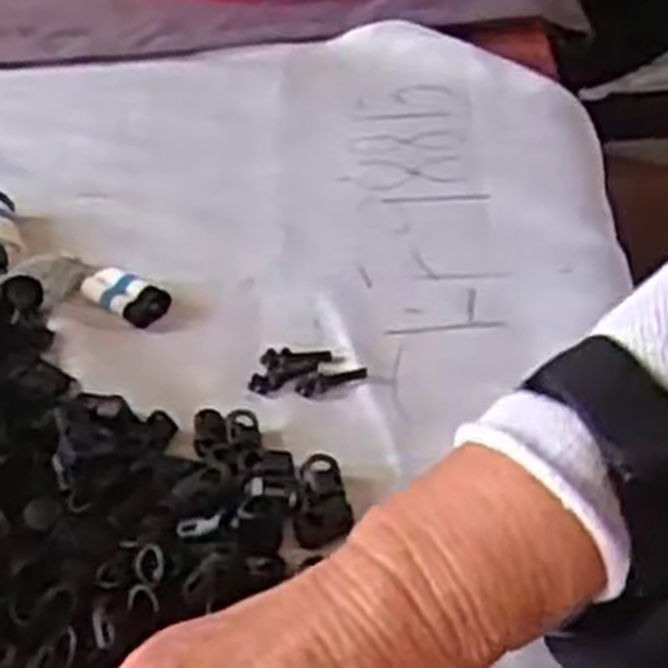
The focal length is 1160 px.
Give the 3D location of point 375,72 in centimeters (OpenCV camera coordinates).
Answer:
(2.3, -14.8, 65.4)

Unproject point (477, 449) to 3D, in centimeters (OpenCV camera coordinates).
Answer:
(3.7, 3.0, 30.9)

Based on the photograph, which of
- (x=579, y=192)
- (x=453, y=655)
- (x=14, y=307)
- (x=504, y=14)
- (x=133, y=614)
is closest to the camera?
(x=453, y=655)

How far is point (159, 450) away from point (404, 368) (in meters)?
0.107

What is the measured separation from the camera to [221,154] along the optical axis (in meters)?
0.615

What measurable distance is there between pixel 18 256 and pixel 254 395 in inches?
6.19

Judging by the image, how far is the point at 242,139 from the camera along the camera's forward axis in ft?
2.041

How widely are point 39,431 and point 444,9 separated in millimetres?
392

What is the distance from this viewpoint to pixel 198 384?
0.473 meters

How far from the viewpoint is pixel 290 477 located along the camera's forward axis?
42.4 centimetres

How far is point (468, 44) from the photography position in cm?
65.6

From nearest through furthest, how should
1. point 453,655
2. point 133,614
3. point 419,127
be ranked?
point 453,655 < point 133,614 < point 419,127

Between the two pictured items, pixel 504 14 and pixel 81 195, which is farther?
pixel 504 14

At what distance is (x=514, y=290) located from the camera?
0.504 metres

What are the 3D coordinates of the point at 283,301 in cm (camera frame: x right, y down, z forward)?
(-2.3, -1.5, 51.2)

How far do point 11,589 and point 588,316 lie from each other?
0.252 meters

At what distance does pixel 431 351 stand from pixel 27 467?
0.553 ft

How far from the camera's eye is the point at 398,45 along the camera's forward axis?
2.174 feet

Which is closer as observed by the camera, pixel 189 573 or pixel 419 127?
pixel 189 573

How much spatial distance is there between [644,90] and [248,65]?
0.380 meters

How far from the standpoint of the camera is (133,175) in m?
0.609

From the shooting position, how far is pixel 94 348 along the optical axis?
1.621 ft
